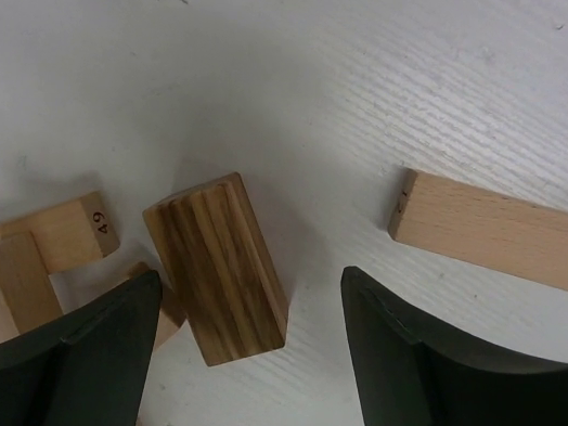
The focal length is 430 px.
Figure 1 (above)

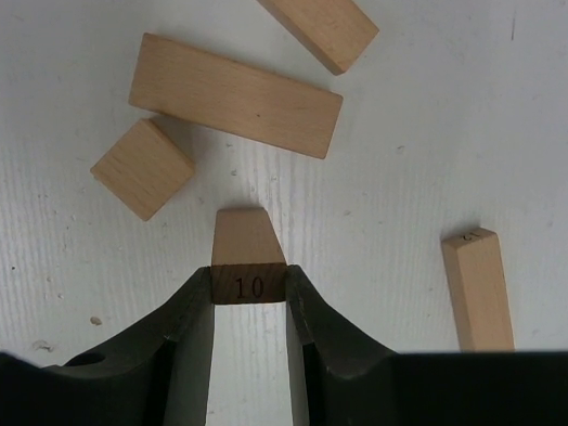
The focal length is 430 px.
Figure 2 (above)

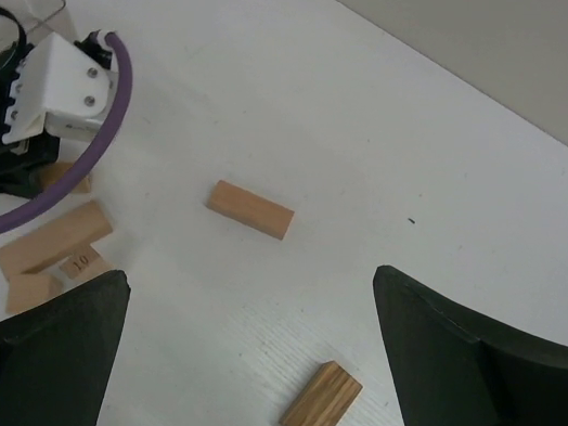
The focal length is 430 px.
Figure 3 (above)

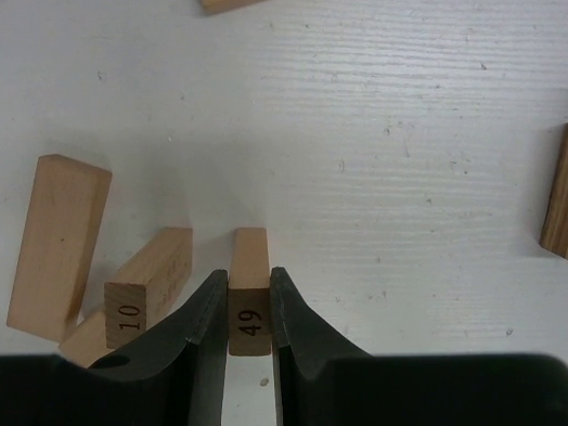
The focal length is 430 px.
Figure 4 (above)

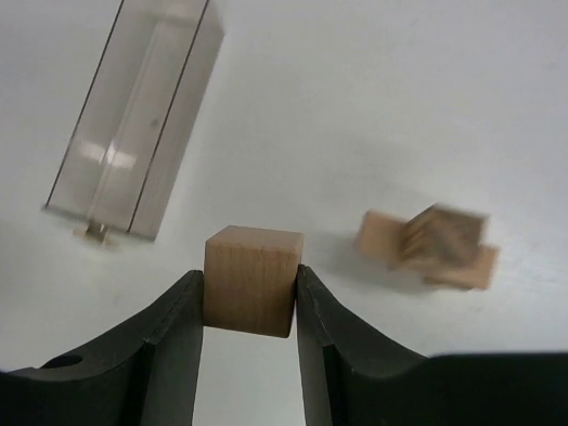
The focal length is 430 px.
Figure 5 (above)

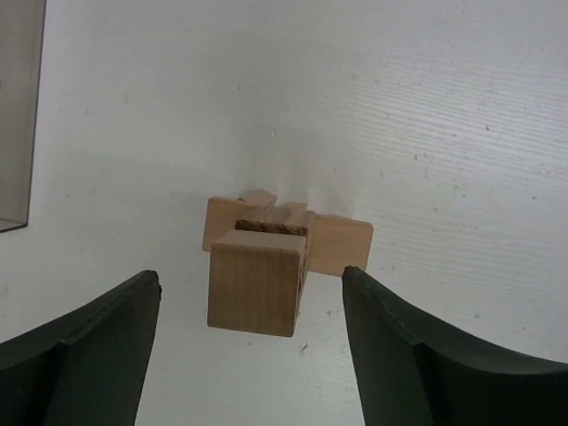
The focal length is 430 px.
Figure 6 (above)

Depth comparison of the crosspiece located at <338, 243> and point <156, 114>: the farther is point <156, 114>.
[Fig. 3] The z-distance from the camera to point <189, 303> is 35.3 cm.
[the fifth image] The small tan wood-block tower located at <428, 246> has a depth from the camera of 23.6 cm.
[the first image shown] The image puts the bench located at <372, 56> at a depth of 14.9 cm.
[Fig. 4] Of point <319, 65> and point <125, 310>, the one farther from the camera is point <319, 65>.
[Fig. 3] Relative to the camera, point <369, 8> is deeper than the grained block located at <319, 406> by 19.5 cm.
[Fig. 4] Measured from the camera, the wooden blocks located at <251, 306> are 13.4 cm away.
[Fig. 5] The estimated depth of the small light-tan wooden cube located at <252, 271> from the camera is 14.5 cm.
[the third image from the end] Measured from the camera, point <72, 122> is 19.8 cm away.
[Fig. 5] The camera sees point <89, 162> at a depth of 41.6 cm.
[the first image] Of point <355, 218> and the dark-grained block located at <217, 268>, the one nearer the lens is the dark-grained block located at <217, 268>.
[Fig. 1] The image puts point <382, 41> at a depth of 14.8 cm.
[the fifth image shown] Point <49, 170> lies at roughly 41.8 cm from the camera.
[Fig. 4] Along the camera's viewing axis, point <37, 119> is 19.7 cm out.
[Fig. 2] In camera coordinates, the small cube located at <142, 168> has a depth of 16.6 cm.
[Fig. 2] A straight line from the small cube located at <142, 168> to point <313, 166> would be 8.3 cm long.
